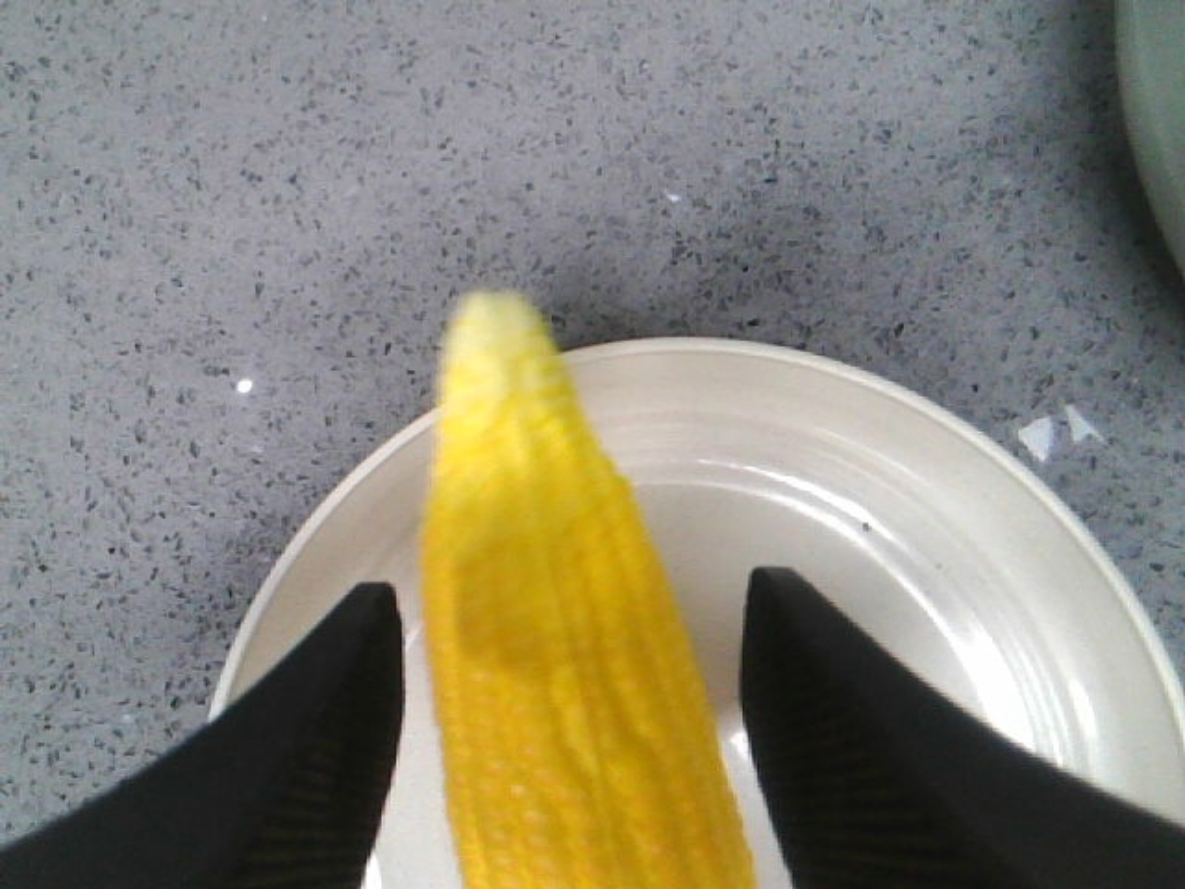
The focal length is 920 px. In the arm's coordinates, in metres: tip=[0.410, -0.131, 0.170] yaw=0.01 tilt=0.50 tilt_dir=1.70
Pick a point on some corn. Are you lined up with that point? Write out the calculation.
Corn: pixel (586, 782)
Going straight down, the gripper lands at: (575, 624)
Offset right in the picture ≈ 0.002 m
Offset up in the picture ≈ -0.020 m
Picture right, in the arm's axes = (cos(yaw), sin(yaw)) = (cos(0.01), sin(0.01)) = (1.000, 0.010)
Picture up, in the arm's axes = (-sin(yaw), cos(yaw)) = (-0.010, 1.000)
Move = offset right × picture right + offset up × picture up = 0.002 × (1.000, 0.010) + (-0.020) × (-0.010, 1.000) = (0.002, -0.020) m
Goal = tip + move = (0.410, -0.131) + (0.002, -0.020) = (0.412, -0.151) m
Distance to move = √(0.002² + (-0.020)²) = 0.02010 m
Lined up (within 0.02 m)? 0.02010 ≥ 0.02, so no
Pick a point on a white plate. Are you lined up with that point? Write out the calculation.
White plate: pixel (767, 454)
Going straight down, the gripper lands at: (575, 624)
Offset right in the picture ≈ 0.040 m
Offset up in the picture ≈ 0.030 m
Picture right, in the arm's axes = (cos(yaw), sin(yaw)) = (cos(0.01), sin(0.01)) = (1.000, 0.010)
Picture up, in the arm's axes = (-sin(yaw), cos(yaw)) = (-0.010, 1.000)
Move = offset right × picture right + offset up × picture up = 0.040 × (1.000, 0.010) + 0.030 × (-0.010, 1.000) = (0.040, 0.030) m
Goal = tip + move = (0.410, -0.131) + (0.040, 0.030) = (0.450, -0.101) m
Distance to move = √(0.040² + 0.030²) = 0.050 m
Lined up (within 0.02 m)? 0.050 ≥ 0.02, so no
